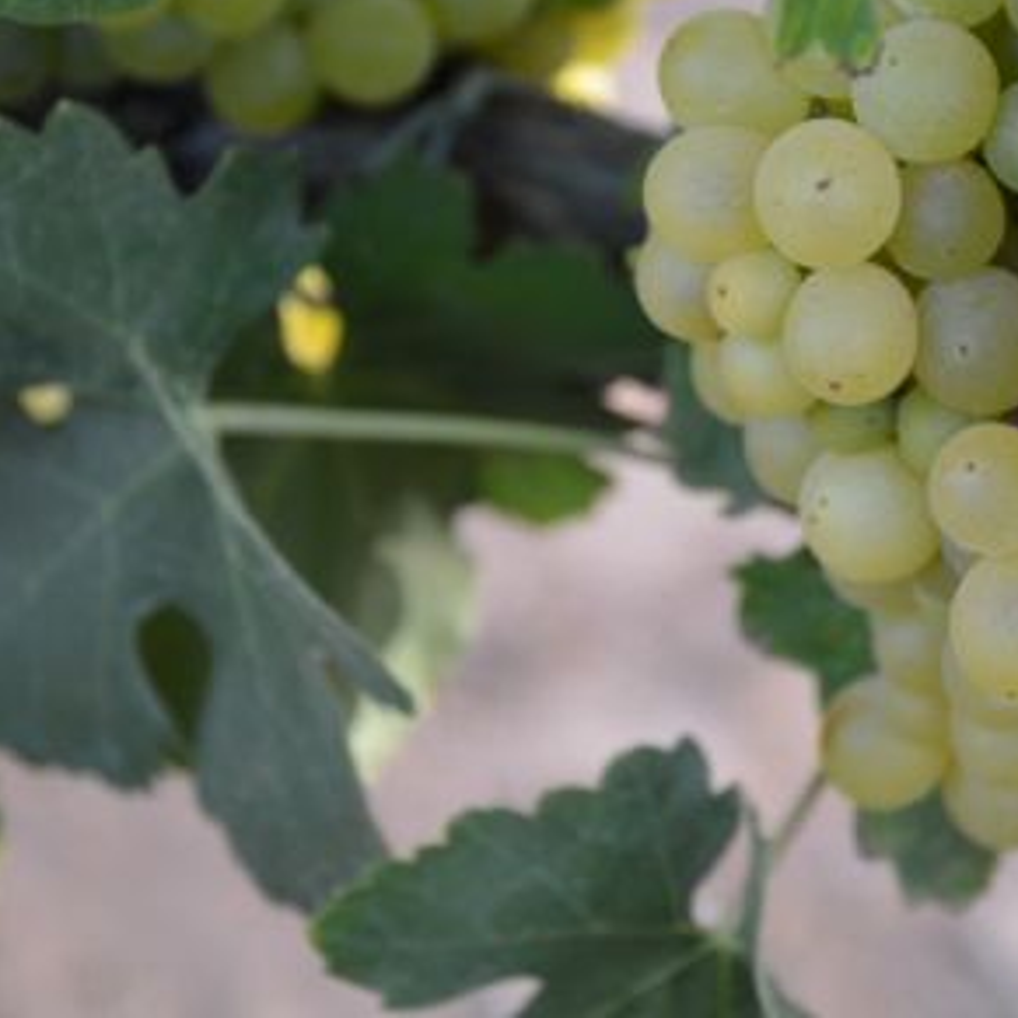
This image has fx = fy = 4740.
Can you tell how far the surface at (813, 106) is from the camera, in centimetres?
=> About 46.6 cm
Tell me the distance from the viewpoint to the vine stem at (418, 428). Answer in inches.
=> About 23.0 in
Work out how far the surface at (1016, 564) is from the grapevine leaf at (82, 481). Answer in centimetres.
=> About 17.3 cm
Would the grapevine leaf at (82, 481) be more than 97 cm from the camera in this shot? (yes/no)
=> No
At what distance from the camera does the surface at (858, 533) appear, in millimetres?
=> About 460 mm
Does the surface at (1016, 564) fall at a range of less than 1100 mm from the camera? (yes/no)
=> Yes
